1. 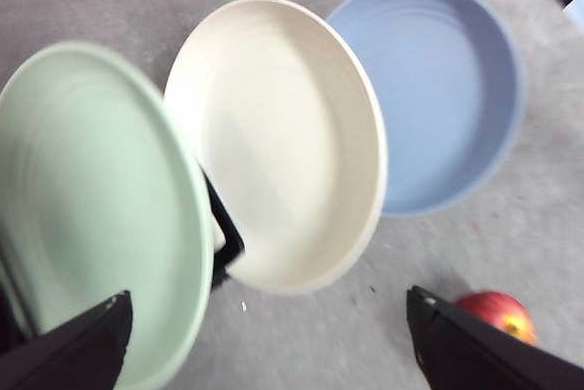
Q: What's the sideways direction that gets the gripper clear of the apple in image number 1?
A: left
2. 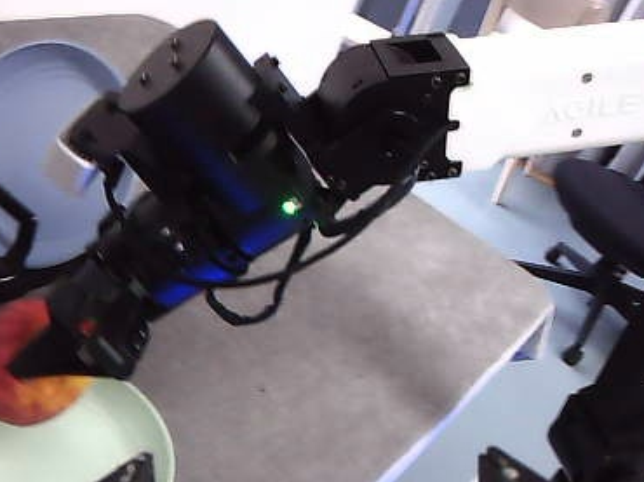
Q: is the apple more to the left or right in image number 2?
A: left
